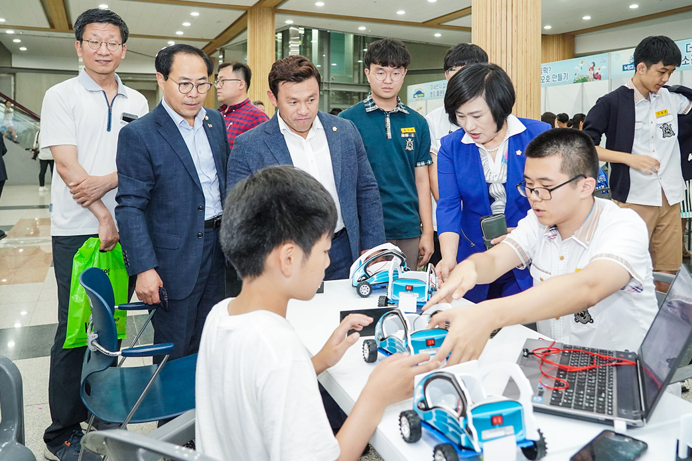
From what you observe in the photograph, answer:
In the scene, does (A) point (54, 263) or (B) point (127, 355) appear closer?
(B) point (127, 355)

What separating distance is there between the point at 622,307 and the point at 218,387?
1.15 metres

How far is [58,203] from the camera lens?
2425 mm

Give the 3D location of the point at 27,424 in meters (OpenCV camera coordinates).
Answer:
(-1.50, 0.91, 2.76)

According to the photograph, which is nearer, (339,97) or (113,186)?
(113,186)

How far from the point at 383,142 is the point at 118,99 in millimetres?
1252

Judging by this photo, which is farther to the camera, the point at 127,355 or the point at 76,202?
the point at 76,202

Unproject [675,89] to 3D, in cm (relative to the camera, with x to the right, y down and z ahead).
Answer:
(183, -78, 304)

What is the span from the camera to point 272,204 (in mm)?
1101

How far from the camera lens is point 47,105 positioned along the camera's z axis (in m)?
2.35

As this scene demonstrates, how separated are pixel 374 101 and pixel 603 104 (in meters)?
1.35

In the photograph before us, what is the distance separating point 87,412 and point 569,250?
6.70 ft

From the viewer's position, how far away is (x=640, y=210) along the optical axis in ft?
10.3

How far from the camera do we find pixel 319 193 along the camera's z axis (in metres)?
1.15

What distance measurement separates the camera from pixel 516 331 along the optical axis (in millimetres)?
1572

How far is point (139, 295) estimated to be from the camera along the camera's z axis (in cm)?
223

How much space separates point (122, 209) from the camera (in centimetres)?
219

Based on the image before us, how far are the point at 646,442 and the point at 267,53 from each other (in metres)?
11.7

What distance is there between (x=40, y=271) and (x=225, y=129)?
169 inches

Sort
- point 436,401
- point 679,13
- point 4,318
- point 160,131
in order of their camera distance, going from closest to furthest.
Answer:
point 436,401
point 160,131
point 4,318
point 679,13

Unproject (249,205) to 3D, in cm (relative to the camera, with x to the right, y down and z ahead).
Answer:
(-19, -5, 111)

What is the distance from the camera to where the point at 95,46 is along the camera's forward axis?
2373 mm

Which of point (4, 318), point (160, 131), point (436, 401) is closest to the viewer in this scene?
point (436, 401)
